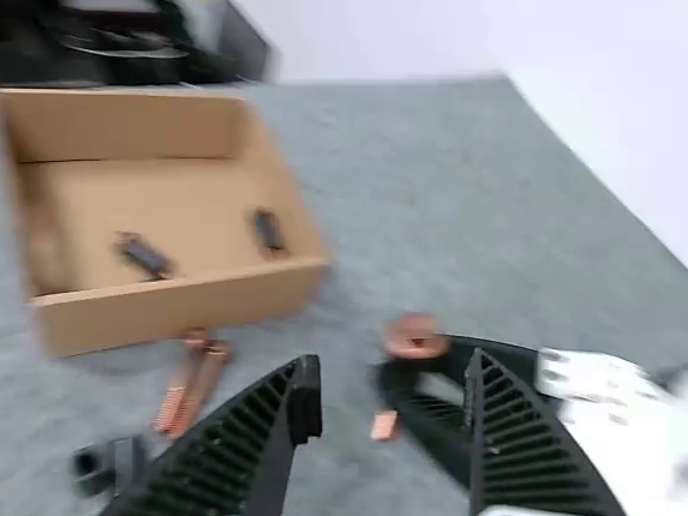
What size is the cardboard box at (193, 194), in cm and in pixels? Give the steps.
Actual span ≈ 20.8 cm
Edges: (17, 225), (292, 178)
Span in the image = √((292 - 17)² + (225 - 178)²) = 279 px
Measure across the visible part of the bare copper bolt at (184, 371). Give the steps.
Actual span ≈ 7.4 cm
Edges: (163, 432), (200, 328)
Span in the image = √((200 - 163)² + (432 - 328)²) = 110 px
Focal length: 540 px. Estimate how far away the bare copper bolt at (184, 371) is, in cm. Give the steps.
Depth = focal length × actual span / span in the image = 540 × 7.4 / 110 = 36.3 cm
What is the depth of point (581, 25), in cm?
63.3
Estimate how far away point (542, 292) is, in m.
0.498
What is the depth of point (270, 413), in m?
0.111
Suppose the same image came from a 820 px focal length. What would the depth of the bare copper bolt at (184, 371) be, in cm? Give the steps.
Depth = focal length × actual span / span in the image = 820 × 7.4 / 110 = 55.2 cm
